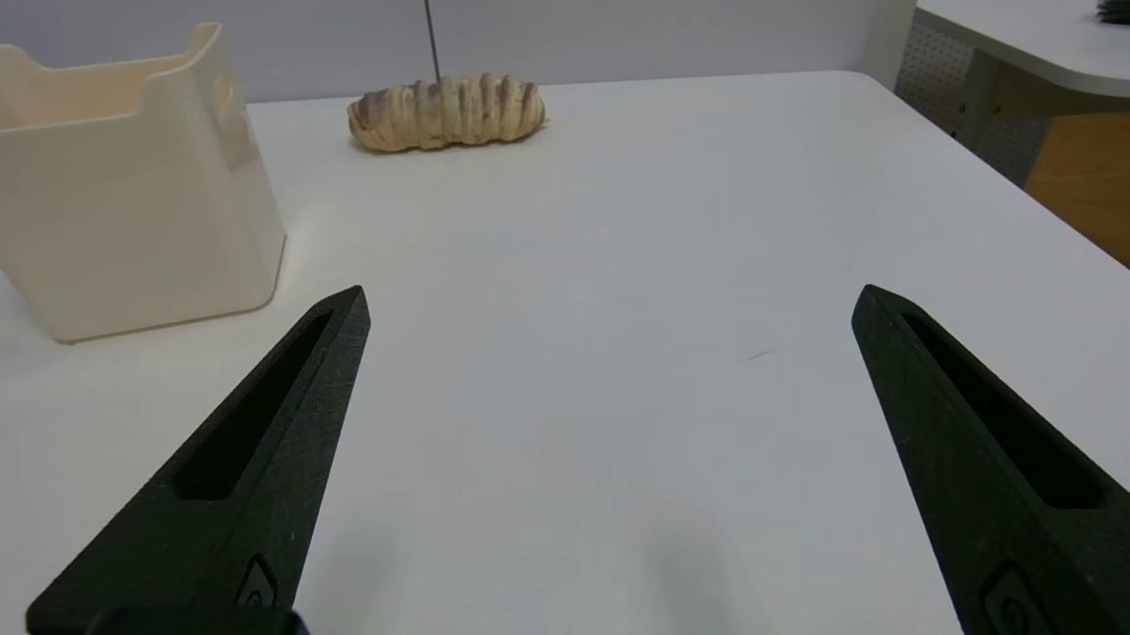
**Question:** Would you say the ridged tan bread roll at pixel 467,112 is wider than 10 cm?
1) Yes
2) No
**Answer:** 2

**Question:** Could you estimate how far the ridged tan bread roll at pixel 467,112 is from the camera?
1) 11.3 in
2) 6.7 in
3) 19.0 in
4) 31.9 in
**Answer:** 3

